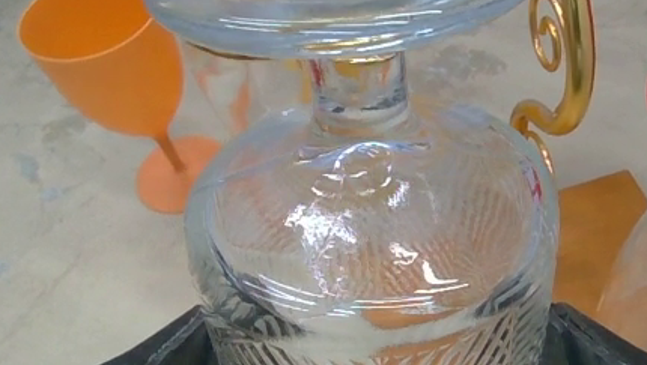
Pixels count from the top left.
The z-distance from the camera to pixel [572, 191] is 43.8 cm.
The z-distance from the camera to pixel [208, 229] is 10.6 cm.
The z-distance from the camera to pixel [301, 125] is 10.9 cm.
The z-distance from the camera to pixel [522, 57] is 54.5 cm.
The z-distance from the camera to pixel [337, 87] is 9.9 cm.
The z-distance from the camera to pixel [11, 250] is 51.9 cm.
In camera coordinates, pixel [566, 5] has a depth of 20.8 cm.
